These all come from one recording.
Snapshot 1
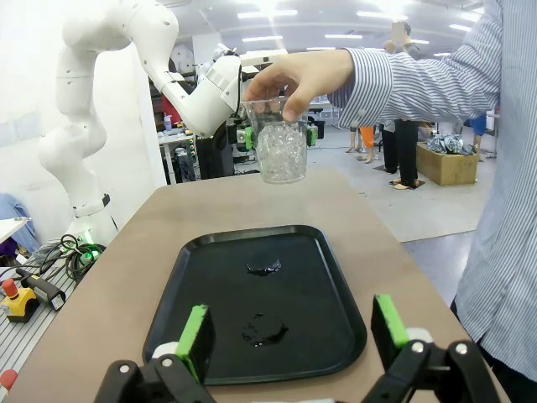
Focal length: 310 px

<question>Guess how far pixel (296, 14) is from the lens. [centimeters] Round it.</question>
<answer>479 cm</answer>
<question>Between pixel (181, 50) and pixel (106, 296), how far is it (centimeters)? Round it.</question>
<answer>617 cm</answer>
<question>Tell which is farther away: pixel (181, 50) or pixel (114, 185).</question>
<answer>Pixel (181, 50)</answer>
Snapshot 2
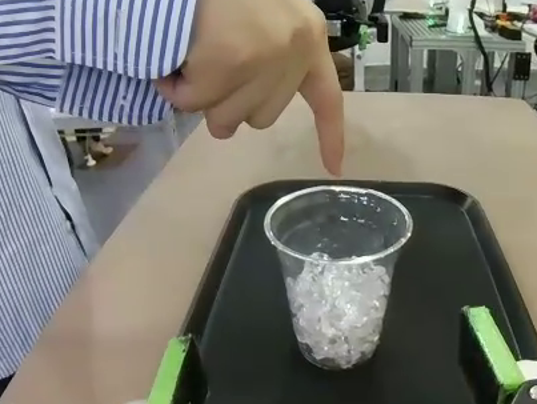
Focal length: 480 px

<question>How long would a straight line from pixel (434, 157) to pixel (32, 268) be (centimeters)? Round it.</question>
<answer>52 cm</answer>
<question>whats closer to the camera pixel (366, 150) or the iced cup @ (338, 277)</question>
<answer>The iced cup @ (338, 277)</answer>
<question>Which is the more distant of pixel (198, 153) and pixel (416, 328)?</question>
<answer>Pixel (198, 153)</answer>
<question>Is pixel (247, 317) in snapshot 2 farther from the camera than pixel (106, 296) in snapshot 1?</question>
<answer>No</answer>
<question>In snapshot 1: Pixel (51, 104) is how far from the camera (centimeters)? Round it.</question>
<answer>174 cm</answer>
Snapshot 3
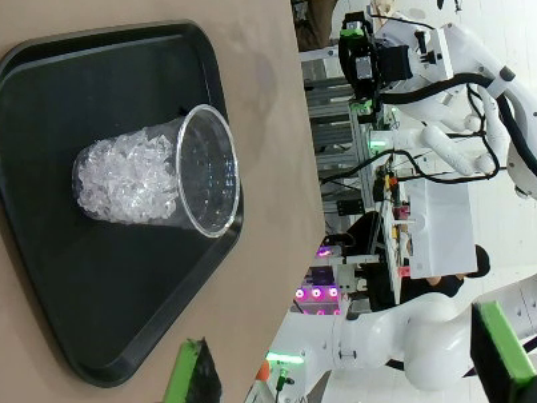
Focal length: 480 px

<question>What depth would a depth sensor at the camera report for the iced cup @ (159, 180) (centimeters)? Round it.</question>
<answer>32 cm</answer>
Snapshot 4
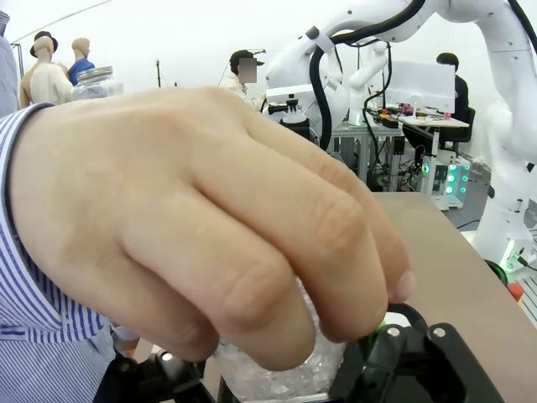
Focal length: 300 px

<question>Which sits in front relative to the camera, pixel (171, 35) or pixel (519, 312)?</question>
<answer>Pixel (519, 312)</answer>
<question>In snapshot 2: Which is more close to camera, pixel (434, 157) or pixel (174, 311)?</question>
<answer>Pixel (174, 311)</answer>
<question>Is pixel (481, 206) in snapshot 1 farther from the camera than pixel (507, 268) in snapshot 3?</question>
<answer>No</answer>
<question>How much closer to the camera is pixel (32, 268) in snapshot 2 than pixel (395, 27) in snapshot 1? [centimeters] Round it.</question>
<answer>225 cm</answer>
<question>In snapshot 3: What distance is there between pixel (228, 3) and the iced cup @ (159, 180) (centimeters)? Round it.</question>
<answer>40 cm</answer>
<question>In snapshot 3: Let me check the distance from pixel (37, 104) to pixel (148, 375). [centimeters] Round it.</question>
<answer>26 cm</answer>
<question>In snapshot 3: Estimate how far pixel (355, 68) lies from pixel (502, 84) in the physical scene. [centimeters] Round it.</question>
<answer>30 cm</answer>
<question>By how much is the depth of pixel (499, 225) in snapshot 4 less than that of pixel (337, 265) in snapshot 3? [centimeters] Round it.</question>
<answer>229 cm</answer>
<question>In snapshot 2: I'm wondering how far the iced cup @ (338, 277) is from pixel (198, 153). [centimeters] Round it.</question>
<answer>43 cm</answer>
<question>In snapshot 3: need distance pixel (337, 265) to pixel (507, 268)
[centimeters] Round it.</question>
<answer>232 cm</answer>
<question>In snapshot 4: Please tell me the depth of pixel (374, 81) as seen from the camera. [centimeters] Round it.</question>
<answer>226 cm</answer>
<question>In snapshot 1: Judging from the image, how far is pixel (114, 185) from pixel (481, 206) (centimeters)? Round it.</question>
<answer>327 cm</answer>
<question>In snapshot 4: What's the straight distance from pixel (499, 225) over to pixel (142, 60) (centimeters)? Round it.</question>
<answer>418 cm</answer>
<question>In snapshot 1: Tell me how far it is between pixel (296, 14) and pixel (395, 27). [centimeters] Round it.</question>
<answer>278 cm</answer>
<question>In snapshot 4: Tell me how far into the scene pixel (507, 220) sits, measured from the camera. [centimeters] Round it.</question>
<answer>58 cm</answer>
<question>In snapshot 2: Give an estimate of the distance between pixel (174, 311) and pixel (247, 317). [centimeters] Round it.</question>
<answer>6 cm</answer>
